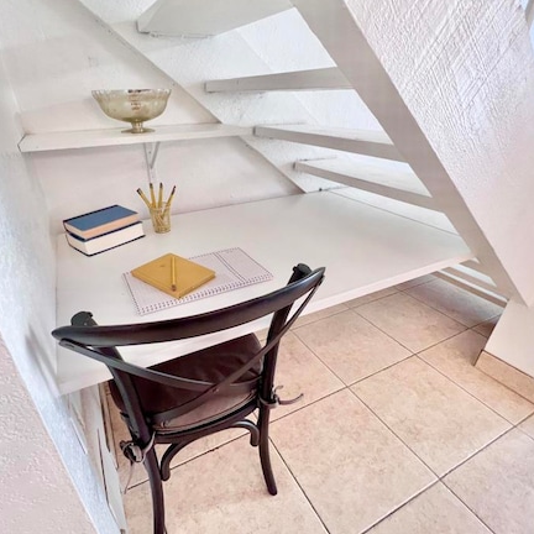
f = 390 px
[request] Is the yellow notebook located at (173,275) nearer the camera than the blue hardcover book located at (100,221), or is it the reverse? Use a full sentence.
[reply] For the yellow notebook located at (173,275) versus the blue hardcover book located at (100,221), closer to the camera is the yellow notebook.
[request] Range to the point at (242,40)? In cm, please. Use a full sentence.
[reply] From the lens, the point at (242,40) is about 117.6cm away.
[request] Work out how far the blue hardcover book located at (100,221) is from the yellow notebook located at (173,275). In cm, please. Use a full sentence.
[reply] Measured in 3D, the distance from the blue hardcover book located at (100,221) to the yellow notebook located at (173,275) is 33.6cm.
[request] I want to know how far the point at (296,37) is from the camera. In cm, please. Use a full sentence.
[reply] The depth of the point at (296,37) is 128.1cm.
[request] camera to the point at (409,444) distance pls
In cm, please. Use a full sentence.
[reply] In this image, the depth of the point at (409,444) is roughly 117.6cm.
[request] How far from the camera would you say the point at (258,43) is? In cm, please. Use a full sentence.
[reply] Along the camera's viewing axis, the point at (258,43) is 123.3cm out.
